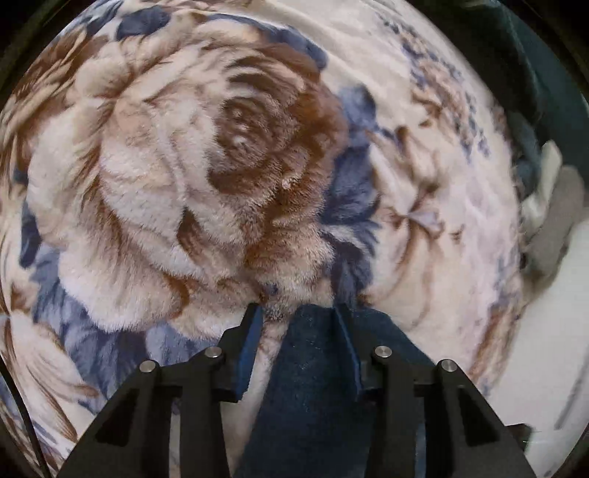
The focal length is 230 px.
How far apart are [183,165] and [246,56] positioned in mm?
75

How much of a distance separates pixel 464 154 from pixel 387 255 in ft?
0.539

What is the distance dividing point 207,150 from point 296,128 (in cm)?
4.6

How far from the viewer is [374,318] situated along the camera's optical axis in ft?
0.405

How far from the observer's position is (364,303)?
124 millimetres

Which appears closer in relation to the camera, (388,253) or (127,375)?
(127,375)

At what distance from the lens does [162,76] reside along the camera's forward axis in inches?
2.95

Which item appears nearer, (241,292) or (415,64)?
(241,292)

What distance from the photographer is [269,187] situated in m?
0.101

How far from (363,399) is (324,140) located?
120 millimetres

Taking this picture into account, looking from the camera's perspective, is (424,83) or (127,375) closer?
(127,375)

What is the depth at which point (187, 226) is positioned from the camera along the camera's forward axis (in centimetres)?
8.7

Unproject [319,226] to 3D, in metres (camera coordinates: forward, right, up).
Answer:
(0.111, 0.011, 0.009)

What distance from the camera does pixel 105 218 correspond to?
2.83 inches

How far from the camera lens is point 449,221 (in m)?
0.158

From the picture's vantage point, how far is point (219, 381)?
0.063 metres

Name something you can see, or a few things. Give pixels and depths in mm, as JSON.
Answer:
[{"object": "pants", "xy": [313, 368], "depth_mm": 100}]

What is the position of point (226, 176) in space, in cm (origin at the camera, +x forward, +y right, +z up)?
(9.3, -3.1, 2.9)
